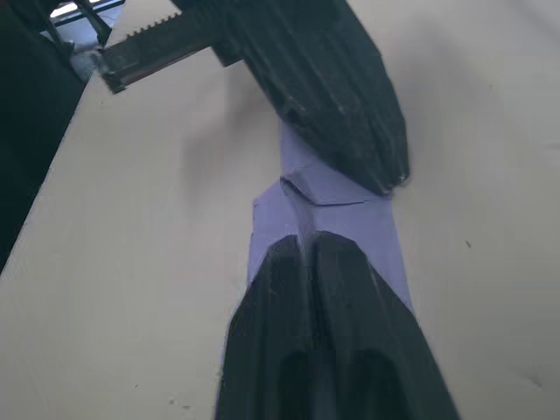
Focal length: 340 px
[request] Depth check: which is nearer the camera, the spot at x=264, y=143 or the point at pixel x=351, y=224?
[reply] The point at pixel x=351, y=224
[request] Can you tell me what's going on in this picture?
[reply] Dark robot gripper fingers are reaching over a creased lavender sheet lying on a pale, slightly marked surface.
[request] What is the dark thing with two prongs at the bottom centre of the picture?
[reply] A gripper's fingers
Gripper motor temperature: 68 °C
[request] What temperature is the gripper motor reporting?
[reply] The gripper motor is reporting 68 °C.
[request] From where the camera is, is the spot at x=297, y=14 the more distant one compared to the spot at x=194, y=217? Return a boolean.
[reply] False
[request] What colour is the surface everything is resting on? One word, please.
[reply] White
